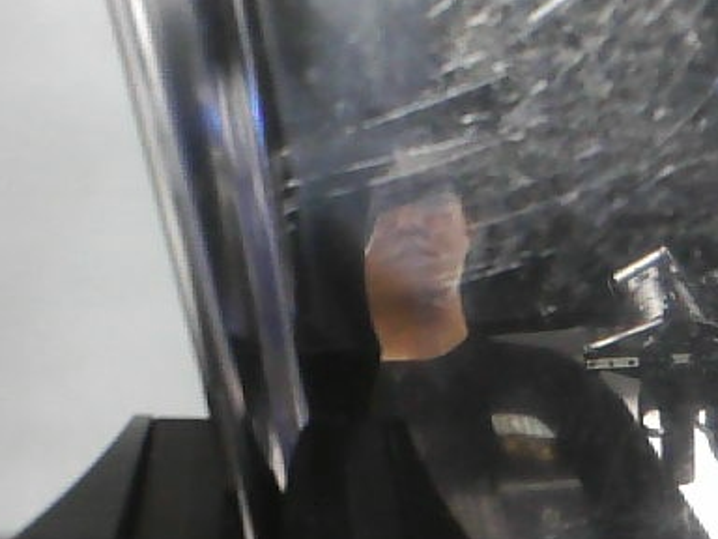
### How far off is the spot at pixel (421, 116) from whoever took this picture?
Around 14.9 centimeters.

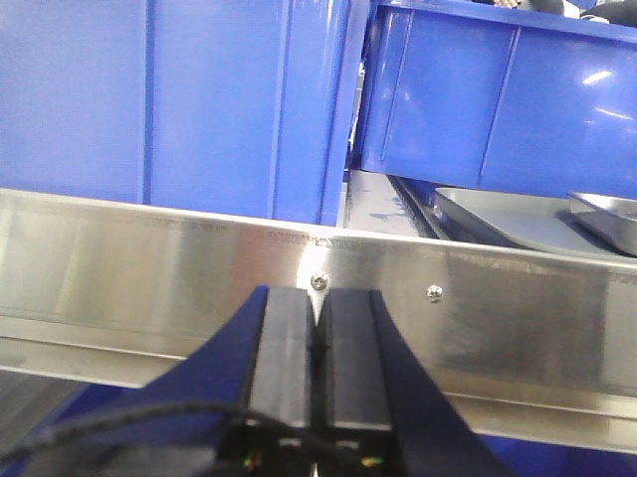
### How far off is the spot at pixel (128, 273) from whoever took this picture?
Around 25.5 centimeters.

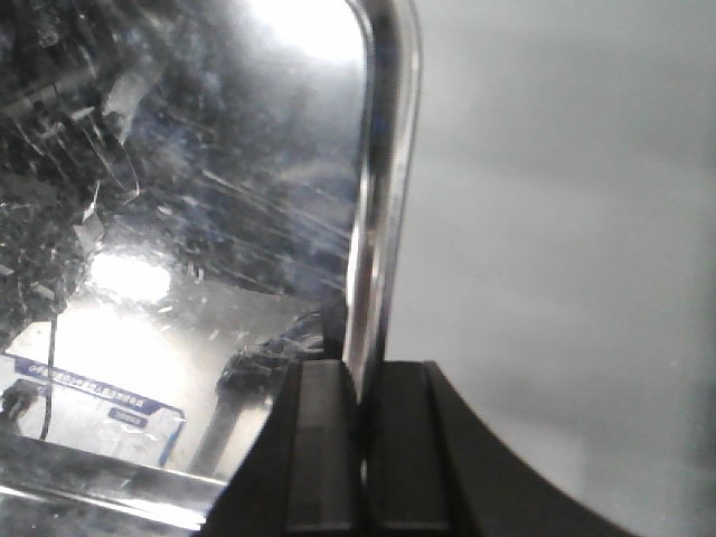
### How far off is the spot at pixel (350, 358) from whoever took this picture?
Around 14.0 centimeters.

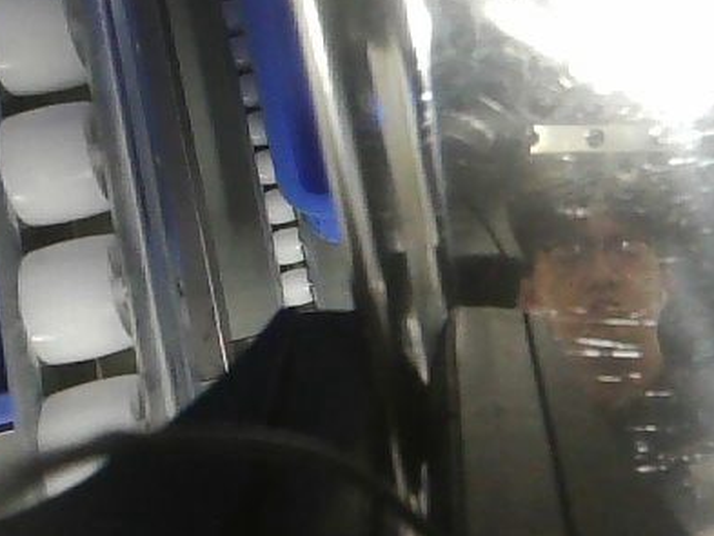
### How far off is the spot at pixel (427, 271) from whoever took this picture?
Around 11.9 centimeters.

